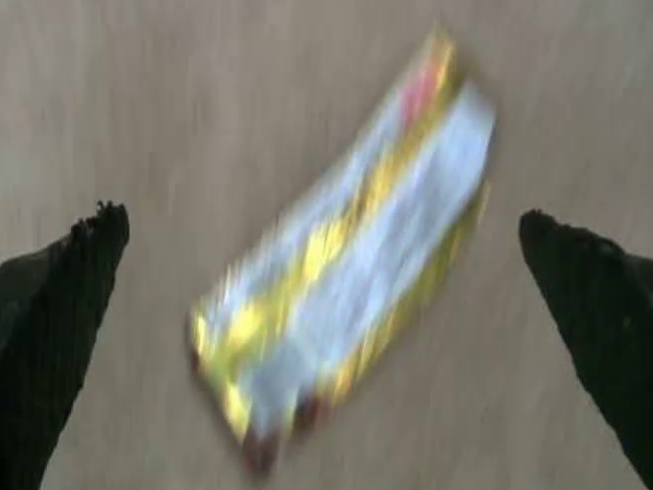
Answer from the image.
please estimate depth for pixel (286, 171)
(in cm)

28.0 cm

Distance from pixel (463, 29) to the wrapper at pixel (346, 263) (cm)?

12.5 cm

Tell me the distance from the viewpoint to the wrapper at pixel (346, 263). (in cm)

27.3 cm

